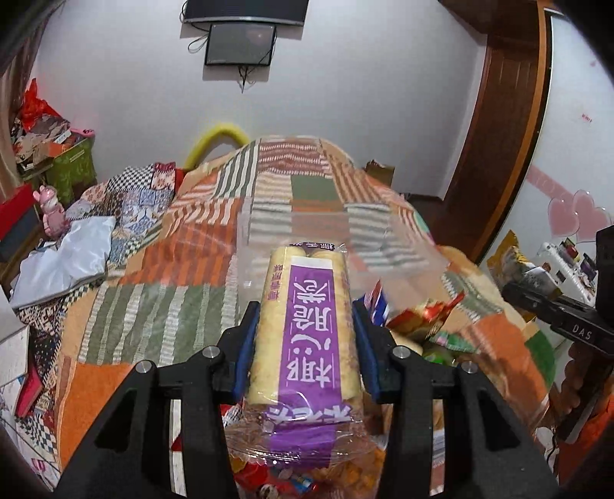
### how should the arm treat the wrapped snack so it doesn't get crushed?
grip gently, don't squeeze hard

### what is the distance from camera to the spot at pixel (171, 248) minus the distance to the spot at pixel (127, 275)
Tell me briefly.
Just about 7.5 cm.

### Out of the spot at pixel (439, 396) and the spot at pixel (115, 303), which one is the farther away? Answer in a sentence.
The more distant is the spot at pixel (115, 303).

### Between the spot at pixel (434, 160) and the purple label near (307, 326), which is nearer the lens? Answer in a sentence.
That would be the purple label near (307, 326).

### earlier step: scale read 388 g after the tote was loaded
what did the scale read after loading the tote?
The scale read 388 g.

### I need to know: is the spot at pixel (392, 348) nearer the camera than the bed near (161, 307) is? Write 1 for yes and 0 for no.
1

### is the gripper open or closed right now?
It's partly open, with its fingers either side of a packaged snack.

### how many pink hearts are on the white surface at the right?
two

